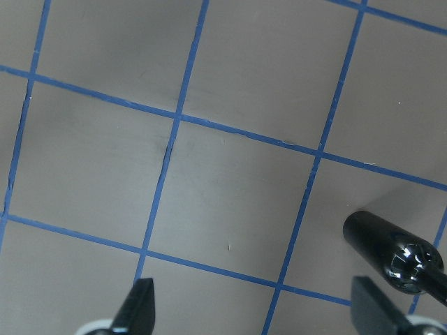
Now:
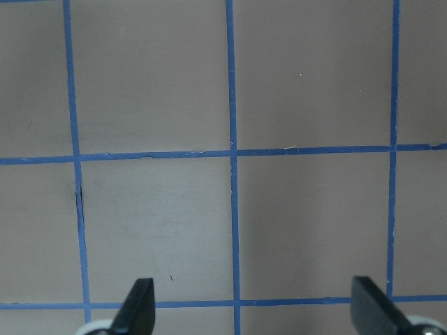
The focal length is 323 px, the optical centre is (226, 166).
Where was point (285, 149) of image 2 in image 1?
[365, 163]
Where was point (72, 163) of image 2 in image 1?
[171, 119]
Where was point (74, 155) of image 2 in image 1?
[176, 113]
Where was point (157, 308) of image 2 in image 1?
[206, 272]
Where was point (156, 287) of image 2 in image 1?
[213, 252]
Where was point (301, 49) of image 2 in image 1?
[407, 80]
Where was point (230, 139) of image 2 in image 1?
[320, 141]
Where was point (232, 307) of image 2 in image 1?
[273, 288]
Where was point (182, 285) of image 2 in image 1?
[236, 257]
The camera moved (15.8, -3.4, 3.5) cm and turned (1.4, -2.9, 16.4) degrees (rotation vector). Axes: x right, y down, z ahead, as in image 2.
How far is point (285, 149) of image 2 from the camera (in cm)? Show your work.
In image 1: (365, 163)
Lens distortion: small
With the camera's turn undone = (365, 163) rotated by (-1.4, 2.9, -16.4) degrees = (379, 128)
Parallax in x = 379 - 285 = 94 px
Pixels from centre = 379 - 226 = 153 px
Depth = (focal length × move right - pixels from centre × move ahead) / parallax = (323 × 15.8 - 153 × 3.5) / 94 = (5103.4 - 535.5) / 94 = 4567.9 / 94 = 48.6 cm
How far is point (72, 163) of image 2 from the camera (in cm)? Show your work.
In image 1: (171, 119)
Lens distortion: small
With the camera's turn undone = (171, 119) rotated by (-1.4, 2.9, -16.4) degrees = (178, 142)
Parallax in x = 178 - 72 = 106 px
Pixels from centre = 178 - 226 = -48 px
Depth = (focal length × move right - pixels from centre × move ahead) / parallax = (323 × 15.8 - (-48) × 3.5) / 106 = (5103.4 - (-168)) / 106 = 5271.4 / 106 = 49.7 cm
